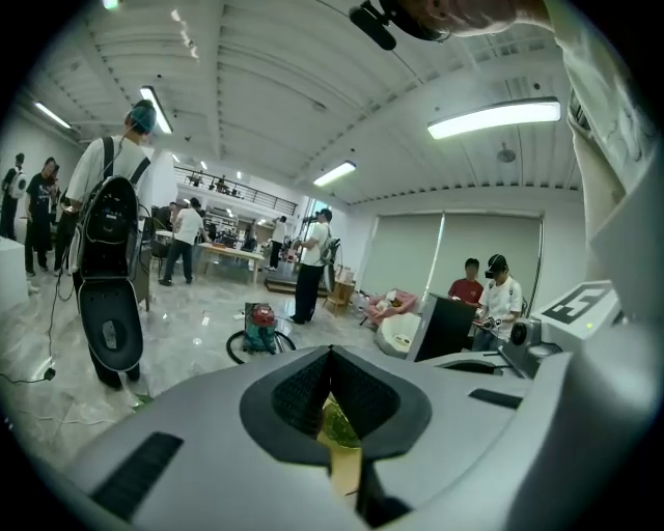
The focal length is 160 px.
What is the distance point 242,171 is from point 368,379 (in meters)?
4.460

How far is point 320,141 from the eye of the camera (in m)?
2.129

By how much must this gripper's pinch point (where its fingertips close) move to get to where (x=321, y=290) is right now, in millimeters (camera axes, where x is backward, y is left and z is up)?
(-4197, 246, -600)

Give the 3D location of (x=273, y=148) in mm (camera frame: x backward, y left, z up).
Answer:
(-2505, 1087, 2303)

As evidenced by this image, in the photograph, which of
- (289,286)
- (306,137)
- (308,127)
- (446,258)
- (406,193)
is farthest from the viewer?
(289,286)

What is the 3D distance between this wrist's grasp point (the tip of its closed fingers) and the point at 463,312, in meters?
1.414

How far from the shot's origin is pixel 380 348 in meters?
2.122

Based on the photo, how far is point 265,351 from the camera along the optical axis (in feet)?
4.811

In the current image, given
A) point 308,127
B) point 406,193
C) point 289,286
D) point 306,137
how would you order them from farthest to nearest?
point 289,286 → point 406,193 → point 306,137 → point 308,127

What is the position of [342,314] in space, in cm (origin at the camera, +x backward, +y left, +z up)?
(-322.8, -28.1, -100.5)

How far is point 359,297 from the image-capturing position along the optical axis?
3.526m

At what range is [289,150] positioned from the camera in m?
2.531

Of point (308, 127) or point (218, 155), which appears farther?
point (218, 155)

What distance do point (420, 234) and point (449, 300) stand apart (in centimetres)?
228.0

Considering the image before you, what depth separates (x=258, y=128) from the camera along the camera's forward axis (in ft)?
6.345

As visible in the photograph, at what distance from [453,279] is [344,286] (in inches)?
82.23

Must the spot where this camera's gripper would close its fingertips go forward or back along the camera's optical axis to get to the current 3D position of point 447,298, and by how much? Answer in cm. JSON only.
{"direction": "forward", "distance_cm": 97.1}

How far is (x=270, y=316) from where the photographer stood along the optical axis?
58.41 inches

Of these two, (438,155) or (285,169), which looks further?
(285,169)

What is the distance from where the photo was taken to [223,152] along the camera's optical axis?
2726mm

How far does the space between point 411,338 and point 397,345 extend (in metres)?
0.366

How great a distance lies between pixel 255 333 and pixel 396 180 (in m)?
3.346

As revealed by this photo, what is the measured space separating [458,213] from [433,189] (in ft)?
2.120

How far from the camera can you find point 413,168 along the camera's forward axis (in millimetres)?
2127

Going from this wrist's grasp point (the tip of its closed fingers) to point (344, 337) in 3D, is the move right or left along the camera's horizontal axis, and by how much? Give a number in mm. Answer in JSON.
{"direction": "right", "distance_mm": 227}

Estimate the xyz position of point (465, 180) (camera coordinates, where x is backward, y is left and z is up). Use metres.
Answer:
(-1.855, -2.182, 1.397)

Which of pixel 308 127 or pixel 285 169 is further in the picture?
pixel 285 169
